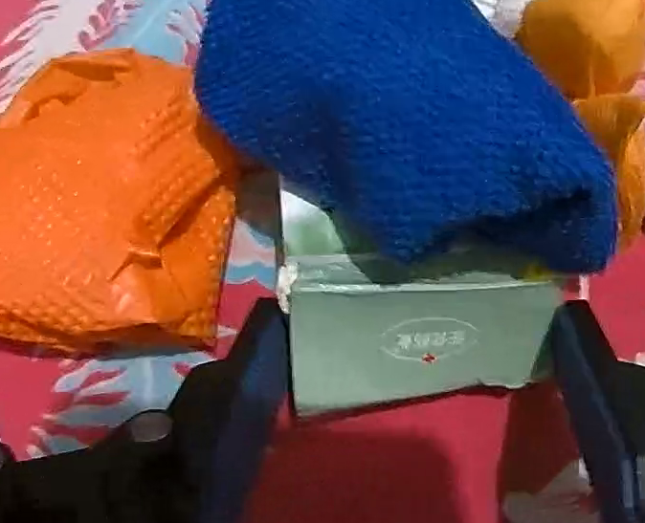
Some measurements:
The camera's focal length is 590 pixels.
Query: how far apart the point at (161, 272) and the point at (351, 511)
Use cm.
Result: About 6 cm
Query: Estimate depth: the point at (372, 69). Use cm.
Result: About 9 cm
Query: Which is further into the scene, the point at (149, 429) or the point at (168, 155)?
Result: The point at (168, 155)
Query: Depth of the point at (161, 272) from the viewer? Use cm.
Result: About 12 cm
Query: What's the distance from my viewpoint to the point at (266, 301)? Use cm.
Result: About 12 cm
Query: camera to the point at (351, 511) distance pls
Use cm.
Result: About 12 cm
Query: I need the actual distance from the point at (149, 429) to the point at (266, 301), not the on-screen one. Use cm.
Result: About 4 cm
